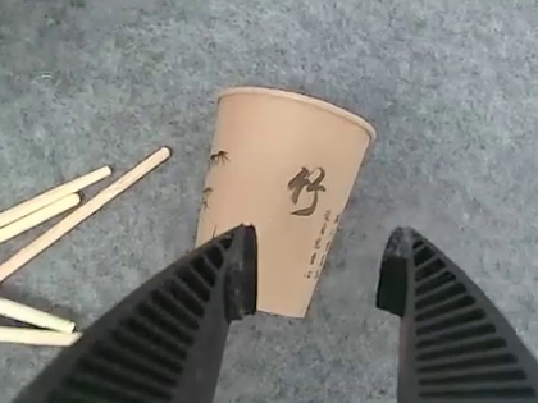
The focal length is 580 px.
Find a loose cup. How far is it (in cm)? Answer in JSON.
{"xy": [285, 196], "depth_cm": 23.7}
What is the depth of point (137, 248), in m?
0.27
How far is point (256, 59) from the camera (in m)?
0.31
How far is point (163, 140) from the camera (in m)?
0.28
